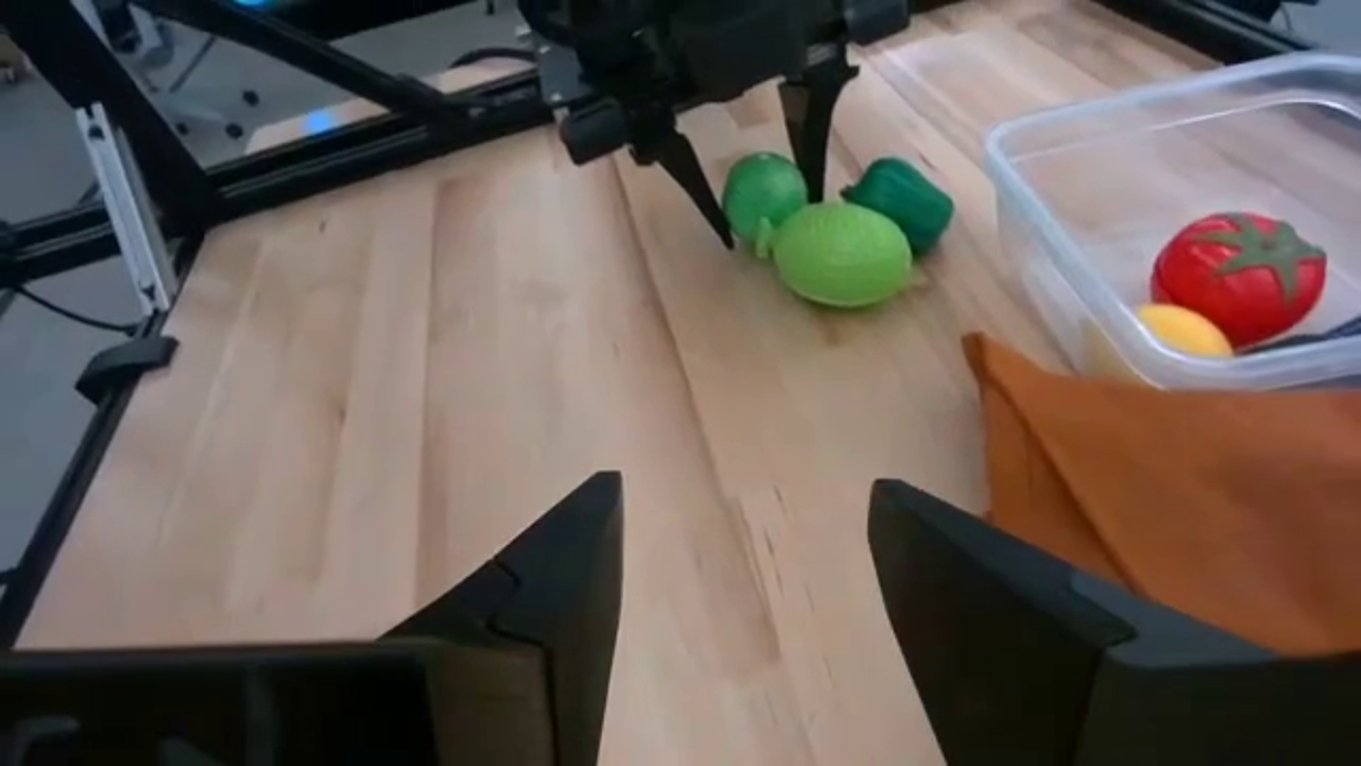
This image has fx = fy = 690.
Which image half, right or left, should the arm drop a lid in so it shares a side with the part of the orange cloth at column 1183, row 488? Right
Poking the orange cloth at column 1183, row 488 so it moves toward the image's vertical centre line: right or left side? Right
